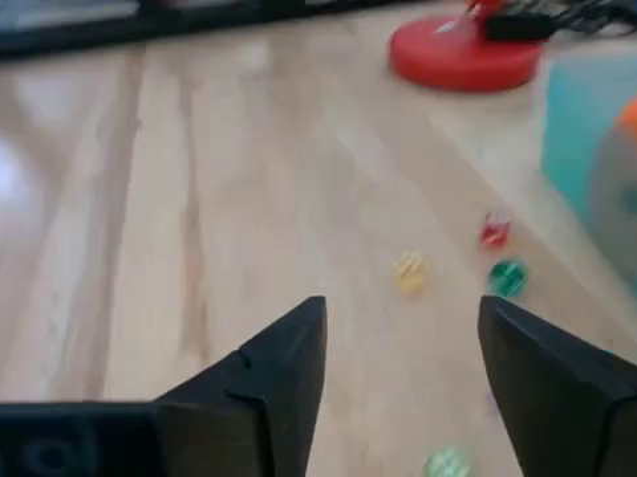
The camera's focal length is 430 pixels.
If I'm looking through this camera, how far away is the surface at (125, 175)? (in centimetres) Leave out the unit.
33
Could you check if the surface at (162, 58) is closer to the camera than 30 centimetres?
no
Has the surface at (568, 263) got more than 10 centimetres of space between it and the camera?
yes
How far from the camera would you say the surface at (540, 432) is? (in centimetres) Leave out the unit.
7
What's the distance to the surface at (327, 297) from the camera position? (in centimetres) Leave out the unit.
23
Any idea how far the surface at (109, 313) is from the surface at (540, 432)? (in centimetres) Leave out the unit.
22
